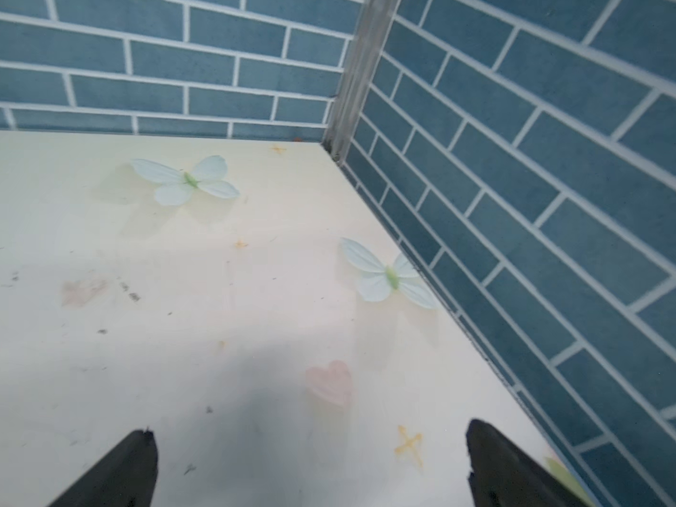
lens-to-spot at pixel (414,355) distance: 295 mm
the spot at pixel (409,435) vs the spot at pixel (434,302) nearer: The spot at pixel (409,435)
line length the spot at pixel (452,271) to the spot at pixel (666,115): 221 mm
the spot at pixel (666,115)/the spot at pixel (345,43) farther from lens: The spot at pixel (345,43)
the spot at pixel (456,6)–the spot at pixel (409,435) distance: 418 mm
